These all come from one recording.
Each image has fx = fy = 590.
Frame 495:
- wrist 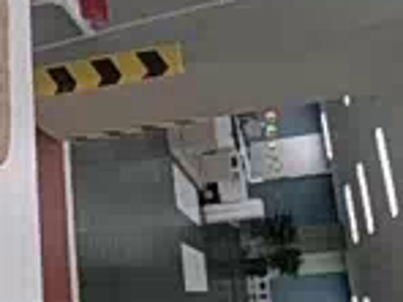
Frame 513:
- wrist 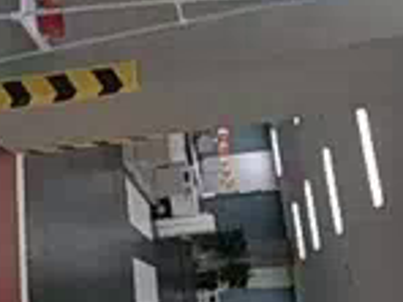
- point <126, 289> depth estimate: 606 cm
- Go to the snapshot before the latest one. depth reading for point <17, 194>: 59 cm
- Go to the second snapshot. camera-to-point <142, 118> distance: 271 cm
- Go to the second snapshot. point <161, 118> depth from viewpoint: 274 cm
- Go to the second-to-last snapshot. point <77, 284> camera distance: 318 cm
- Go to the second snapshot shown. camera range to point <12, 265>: 295 cm
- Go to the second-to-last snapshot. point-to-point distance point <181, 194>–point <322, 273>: 804 cm
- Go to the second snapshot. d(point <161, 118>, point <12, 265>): 111 cm
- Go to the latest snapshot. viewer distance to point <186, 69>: 229 cm
